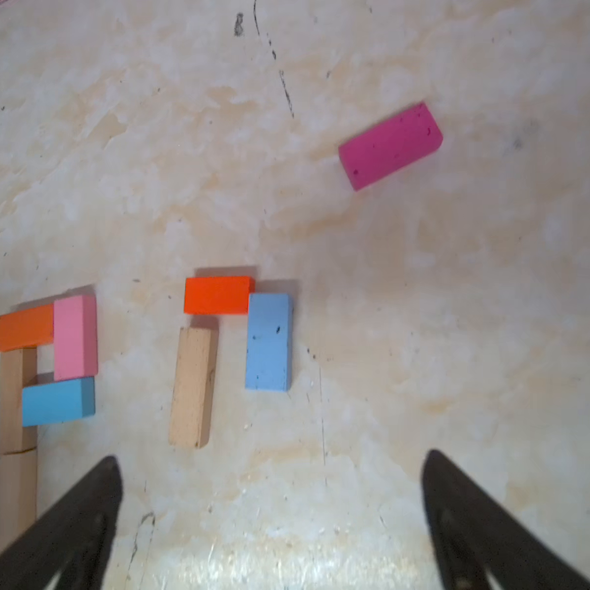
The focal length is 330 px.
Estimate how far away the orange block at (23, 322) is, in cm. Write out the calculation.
Physical size ≈ 3.0 cm
Edge pixels: (21, 310), (29, 347)
Size in pixels = √((29 - 21)² + (347 - 310)²) = 38 px
Depth = focal length · physical size / size in pixels = 330 · 3.0 / 38 = 26.1 cm
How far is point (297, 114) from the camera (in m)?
0.26
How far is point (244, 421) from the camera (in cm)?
23.1
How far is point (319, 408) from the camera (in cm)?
21.9
